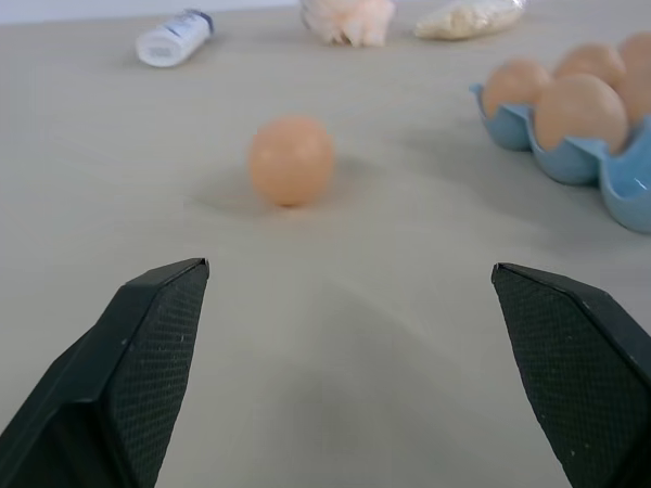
<question>Determine whether point 91,341 is located at a distance greater than 0.096 metres from the camera.</question>
<answer>No.</answer>
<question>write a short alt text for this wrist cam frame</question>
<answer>A robot gripper's two dark fingers open toward a brown egg on a pale table, with more items around the edges.</answer>
<question>does point 385,339 exceed 0.063 metres in distance from the camera</question>
<answer>Yes.</answer>
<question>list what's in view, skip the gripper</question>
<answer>Brown eggs, blue egg holder, white bottle, pale pink ruffled puff, clear bag of pale contents</answer>
<question>What's the z-distance of point 277,221 from the camera, in meters? No need to be exact.</question>
<answer>0.21</answer>
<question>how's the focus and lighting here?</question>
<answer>A bit soft and blurry, with diffuse light and faint shadows</answer>
<question>Depth check: which is nearer the camera, the loose egg located at 292,161 or point 566,364?</question>
<answer>point 566,364</answer>
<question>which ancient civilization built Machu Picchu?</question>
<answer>Machu Picchu was built by the Inca in the 15th century.</answer>
